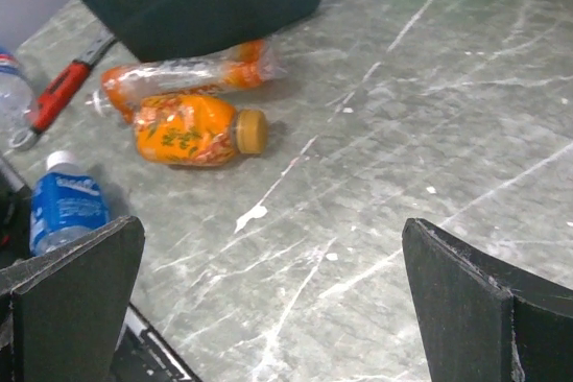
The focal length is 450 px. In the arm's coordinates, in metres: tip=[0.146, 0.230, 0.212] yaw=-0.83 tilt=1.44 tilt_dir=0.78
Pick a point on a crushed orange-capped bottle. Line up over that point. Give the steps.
Crushed orange-capped bottle: pixel (184, 74)
Spot straight below the gripper: (375, 346)
Gap right in the picture ≈ -0.145 m
Gap up in the picture ≈ 0.240 m
Picture right, in the arm's axes = (cos(yaw), sin(yaw)) = (cos(-0.83), sin(-0.83)) = (0.675, -0.738)
Picture up, in the arm's axes = (-sin(yaw), cos(yaw)) = (0.738, 0.675)
Move = gap right * picture right + gap up * picture up = -0.145 * (0.675, -0.738) + 0.240 * (0.738, 0.675) = (0.079, 0.269) m
Goal = tip + move = (0.146, 0.230) + (0.079, 0.269) = (0.225, 0.499) m
Length of the move = sqrt(0.079^2 + 0.269^2) = 0.280 m
Lined up before moving (within 0.02 m)? 0.280 >= 0.02, so no
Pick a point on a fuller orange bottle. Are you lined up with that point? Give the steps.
Fuller orange bottle: pixel (189, 128)
Spot straight below the gripper: (375, 346)
Gap right in the picture ≈ -0.139 m
Gap up in the picture ≈ 0.183 m
Picture right, in the arm's axes = (cos(yaw), sin(yaw)) = (cos(-0.83), sin(-0.83)) = (0.675, -0.738)
Picture up, in the arm's axes = (-sin(yaw), cos(yaw)) = (0.738, 0.675)
Move = gap right * picture right + gap up * picture up = -0.139 * (0.675, -0.738) + 0.183 * (0.738, 0.675) = (0.041, 0.226) m
Goal = tip + move = (0.146, 0.230) + (0.041, 0.226) = (0.187, 0.456) m
Length of the move = sqrt(0.041^2 + 0.226^2) = 0.230 m
Lined up (within 0.02 m)? 0.230 >= 0.02, so no
